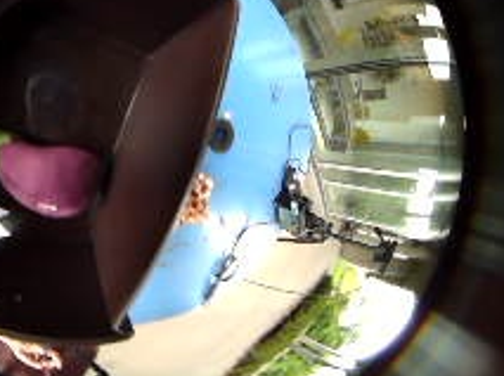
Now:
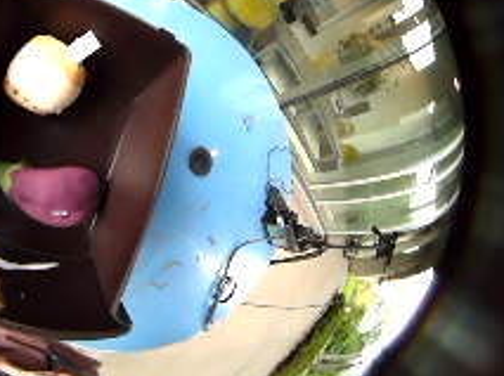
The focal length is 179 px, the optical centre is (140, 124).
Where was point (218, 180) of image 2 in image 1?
[237, 156]
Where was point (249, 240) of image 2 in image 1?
[259, 221]
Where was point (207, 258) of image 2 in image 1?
[214, 239]
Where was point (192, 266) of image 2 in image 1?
[199, 246]
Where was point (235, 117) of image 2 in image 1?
[264, 85]
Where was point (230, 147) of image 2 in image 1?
[252, 119]
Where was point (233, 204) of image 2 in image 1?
[248, 183]
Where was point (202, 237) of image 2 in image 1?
[213, 218]
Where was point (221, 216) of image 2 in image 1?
[235, 195]
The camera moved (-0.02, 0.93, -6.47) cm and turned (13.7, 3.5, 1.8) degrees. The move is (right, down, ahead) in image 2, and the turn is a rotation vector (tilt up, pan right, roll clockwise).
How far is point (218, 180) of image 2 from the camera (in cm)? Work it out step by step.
Same point in image 1: (237, 156)
Lens distortion: too large to triangulate
Depth by eye ~ 40.7 cm
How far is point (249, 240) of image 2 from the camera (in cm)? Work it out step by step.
Same point in image 1: (259, 221)
Lens distortion: too large to triangulate
Depth by eye ~ 41.0 cm
